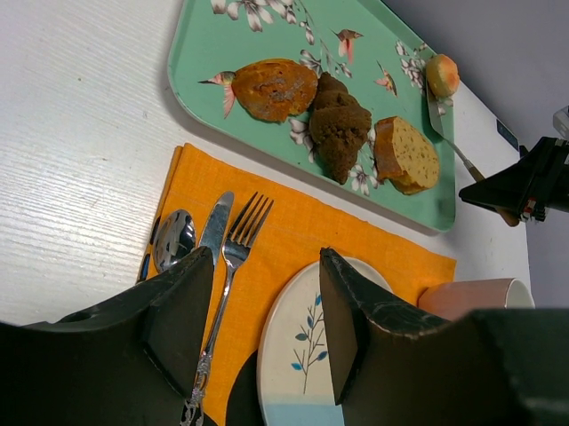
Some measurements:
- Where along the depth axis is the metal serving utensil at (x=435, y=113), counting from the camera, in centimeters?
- Its depth is about 56.4 centimetres.
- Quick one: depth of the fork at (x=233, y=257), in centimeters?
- 30.3 centimetres, roughly.
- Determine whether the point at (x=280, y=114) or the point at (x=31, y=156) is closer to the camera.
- the point at (x=31, y=156)
